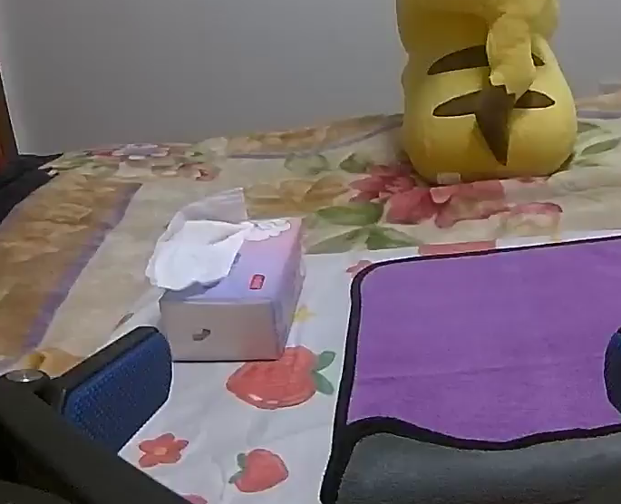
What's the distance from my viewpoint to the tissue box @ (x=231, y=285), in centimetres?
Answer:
It's roughly 51.0cm from the lens.
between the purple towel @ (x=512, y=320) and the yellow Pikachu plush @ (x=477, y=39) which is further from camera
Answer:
I think the yellow Pikachu plush.
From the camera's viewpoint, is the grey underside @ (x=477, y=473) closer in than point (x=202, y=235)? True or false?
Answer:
True
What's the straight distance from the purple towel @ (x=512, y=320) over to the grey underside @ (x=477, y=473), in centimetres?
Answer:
My estimate is 19.4cm.
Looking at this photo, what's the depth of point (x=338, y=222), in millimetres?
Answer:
Roughly 802mm.
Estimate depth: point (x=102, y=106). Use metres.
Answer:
That's 1.930m.
